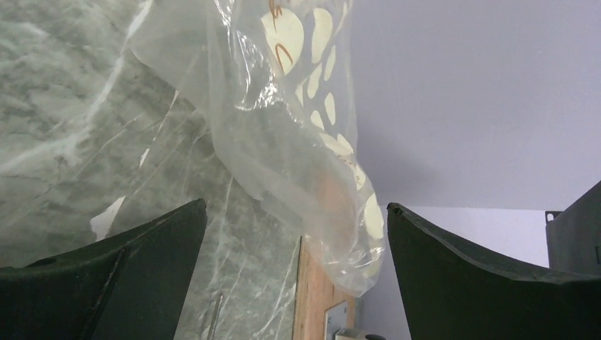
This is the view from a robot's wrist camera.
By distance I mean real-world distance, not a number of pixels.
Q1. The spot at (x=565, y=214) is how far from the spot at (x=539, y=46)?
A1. 17.6 centimetres

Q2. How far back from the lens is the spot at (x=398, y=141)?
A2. 52.4 centimetres

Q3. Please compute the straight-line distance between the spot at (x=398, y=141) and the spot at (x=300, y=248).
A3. 27.6 centimetres

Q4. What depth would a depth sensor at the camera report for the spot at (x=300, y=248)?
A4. 34.9 centimetres

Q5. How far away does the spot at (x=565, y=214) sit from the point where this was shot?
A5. 29.7 centimetres

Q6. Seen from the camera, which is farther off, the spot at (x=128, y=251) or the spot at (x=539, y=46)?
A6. The spot at (x=539, y=46)

